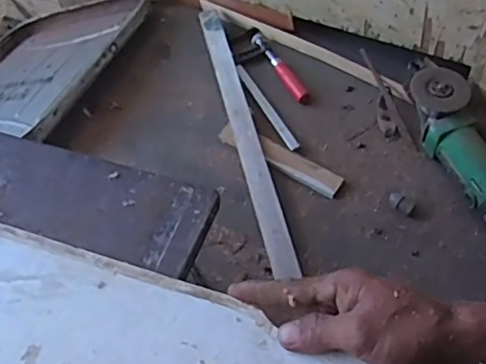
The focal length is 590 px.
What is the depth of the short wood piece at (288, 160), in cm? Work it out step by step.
Edges: (222, 128), (340, 189)
Actual span ≈ 18.5 cm
Span in the image = √((340 − 222)² + (189 − 128)²) = 133 px
Distance from the camera = focal length × actual span ÷ span in the image = 590 × 18.5 ÷ 133 = 82.1 cm
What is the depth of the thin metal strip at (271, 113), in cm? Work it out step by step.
Edges: (237, 65), (296, 150)
Actual span ≈ 15.5 cm
Span in the image = √((296 − 237)² + (150 − 65)²) = 103 px
Distance from the camera = focal length × actual span ÷ span in the image = 590 × 15.5 ÷ 103 = 88.8 cm
